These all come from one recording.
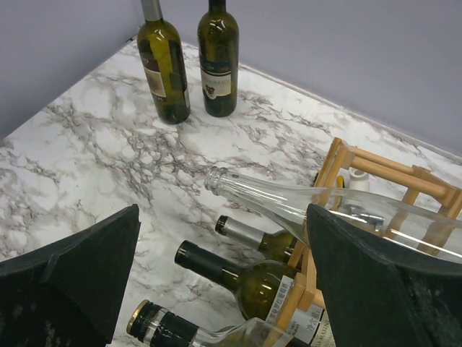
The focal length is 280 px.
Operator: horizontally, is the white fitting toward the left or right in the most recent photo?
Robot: right
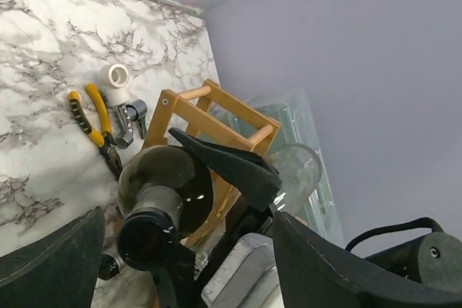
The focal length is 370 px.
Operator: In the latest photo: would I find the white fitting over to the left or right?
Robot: left
